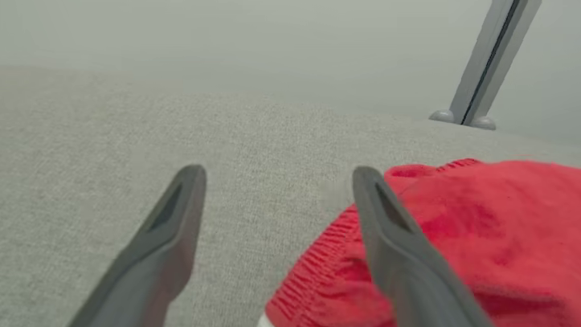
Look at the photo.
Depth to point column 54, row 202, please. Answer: Approx. 8.9 in.
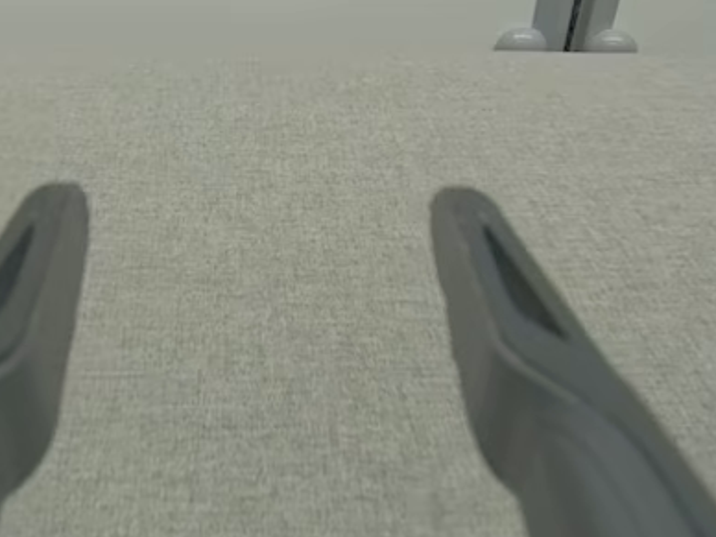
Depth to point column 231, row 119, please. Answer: Approx. 13.0 in.
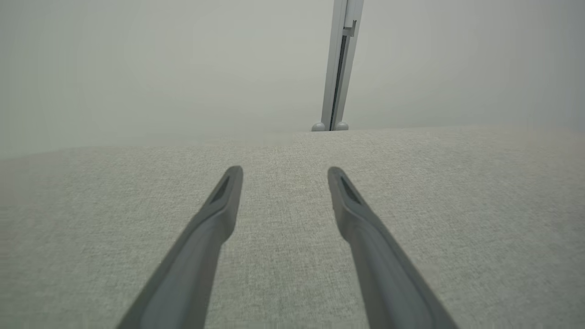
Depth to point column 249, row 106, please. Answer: Approx. 23.6 in.
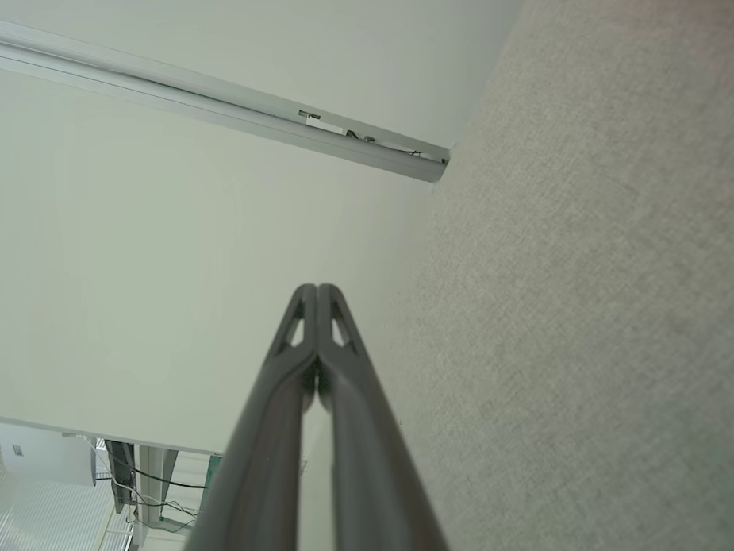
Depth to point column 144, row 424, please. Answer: Approx. 41.1 in.
